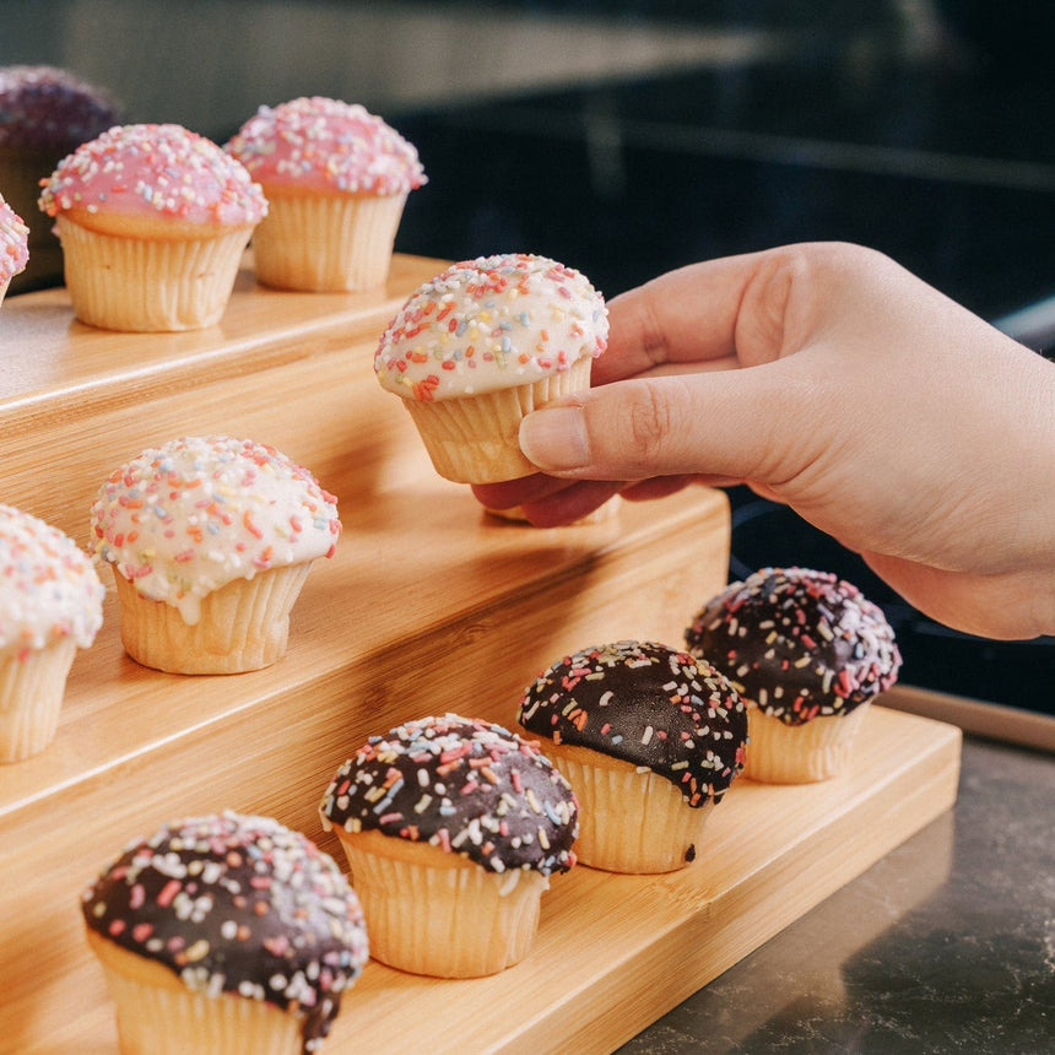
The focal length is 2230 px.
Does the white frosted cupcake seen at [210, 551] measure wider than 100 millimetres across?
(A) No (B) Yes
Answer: A
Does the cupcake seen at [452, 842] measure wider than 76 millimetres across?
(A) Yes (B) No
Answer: B
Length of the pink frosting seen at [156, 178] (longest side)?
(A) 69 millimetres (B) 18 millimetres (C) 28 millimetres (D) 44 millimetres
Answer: D
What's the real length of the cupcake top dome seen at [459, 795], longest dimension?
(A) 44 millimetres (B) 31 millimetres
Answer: A
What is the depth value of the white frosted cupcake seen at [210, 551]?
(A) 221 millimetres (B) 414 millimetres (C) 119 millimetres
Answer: B
